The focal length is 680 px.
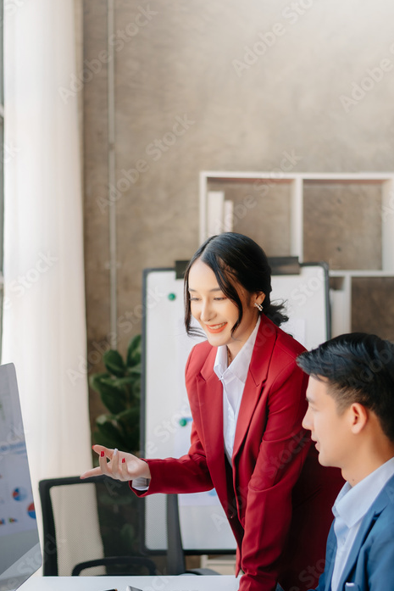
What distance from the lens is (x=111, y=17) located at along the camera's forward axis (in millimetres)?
3613

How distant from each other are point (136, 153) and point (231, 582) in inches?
98.8

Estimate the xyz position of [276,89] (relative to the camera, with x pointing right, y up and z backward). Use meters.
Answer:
(0.42, 1.09, -3.68)

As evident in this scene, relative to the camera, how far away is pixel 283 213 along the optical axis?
366 cm

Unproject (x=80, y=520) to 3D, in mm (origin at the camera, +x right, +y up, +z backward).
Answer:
(-370, -714, -2117)

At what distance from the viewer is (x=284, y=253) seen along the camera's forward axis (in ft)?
12.0

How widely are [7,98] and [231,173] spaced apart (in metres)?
1.17

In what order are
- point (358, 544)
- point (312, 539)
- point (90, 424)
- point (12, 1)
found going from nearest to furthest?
point (358, 544), point (312, 539), point (12, 1), point (90, 424)

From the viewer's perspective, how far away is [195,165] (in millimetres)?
3652

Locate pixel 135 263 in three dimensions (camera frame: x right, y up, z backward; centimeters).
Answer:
(-32, 17, -362)

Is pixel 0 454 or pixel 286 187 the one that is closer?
pixel 0 454

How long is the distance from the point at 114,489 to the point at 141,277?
5.40ft

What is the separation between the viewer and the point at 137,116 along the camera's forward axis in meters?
3.63

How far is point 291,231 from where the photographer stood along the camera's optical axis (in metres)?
3.60

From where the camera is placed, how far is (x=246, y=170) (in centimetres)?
368

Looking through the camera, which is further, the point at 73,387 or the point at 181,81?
the point at 181,81

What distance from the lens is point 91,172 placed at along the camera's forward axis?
3610 millimetres

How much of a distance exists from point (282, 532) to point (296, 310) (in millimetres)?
1416

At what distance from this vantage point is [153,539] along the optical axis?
7.08 ft

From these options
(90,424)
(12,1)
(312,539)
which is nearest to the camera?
(312,539)

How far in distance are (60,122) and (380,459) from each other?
207 centimetres

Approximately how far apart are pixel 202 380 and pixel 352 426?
67 centimetres

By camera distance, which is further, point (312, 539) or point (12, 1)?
point (12, 1)
